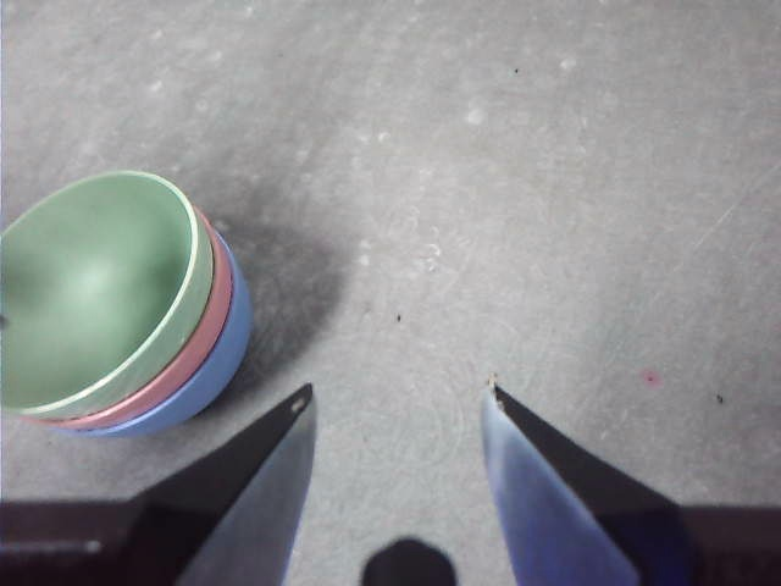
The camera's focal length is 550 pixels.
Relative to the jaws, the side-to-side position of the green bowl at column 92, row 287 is 8.2 in to the left.
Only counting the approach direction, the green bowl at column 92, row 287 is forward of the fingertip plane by 9.3 in.
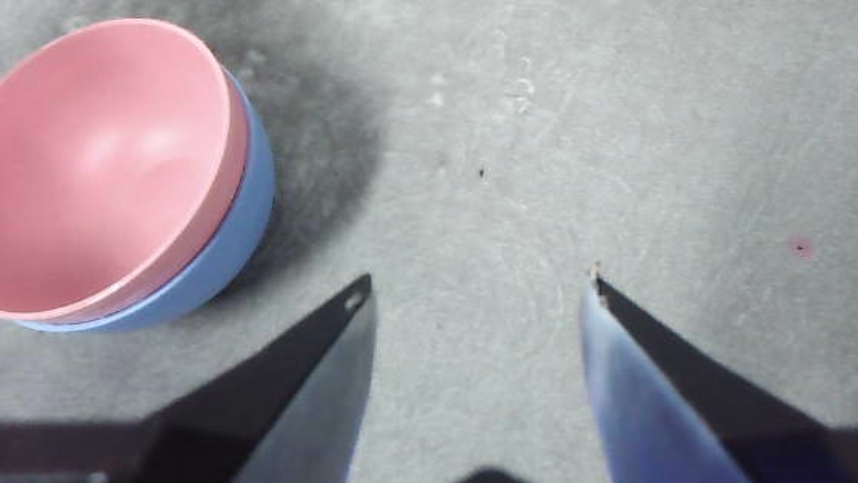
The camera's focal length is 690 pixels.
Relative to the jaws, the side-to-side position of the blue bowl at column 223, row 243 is 4.3 in to the left.
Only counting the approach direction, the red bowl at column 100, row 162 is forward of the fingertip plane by 9.5 in.
